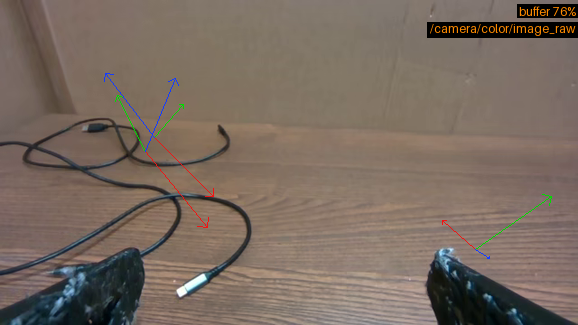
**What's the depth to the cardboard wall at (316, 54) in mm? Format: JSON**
{"value_mm": 559}

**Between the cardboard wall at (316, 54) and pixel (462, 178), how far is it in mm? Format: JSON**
{"value_mm": 336}

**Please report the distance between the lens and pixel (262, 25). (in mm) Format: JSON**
{"value_mm": 540}

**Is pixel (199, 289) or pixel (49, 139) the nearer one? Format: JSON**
{"value": "pixel (199, 289)"}

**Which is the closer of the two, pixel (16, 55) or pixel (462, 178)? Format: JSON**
{"value": "pixel (462, 178)"}

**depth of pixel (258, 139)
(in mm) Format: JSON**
{"value_mm": 559}

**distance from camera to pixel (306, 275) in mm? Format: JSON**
{"value_mm": 293}

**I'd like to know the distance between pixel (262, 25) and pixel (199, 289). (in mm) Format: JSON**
{"value_mm": 459}

